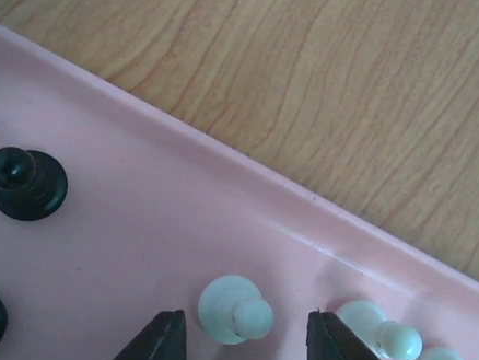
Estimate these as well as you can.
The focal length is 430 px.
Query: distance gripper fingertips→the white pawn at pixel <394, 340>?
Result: Approx. 3.2 centimetres
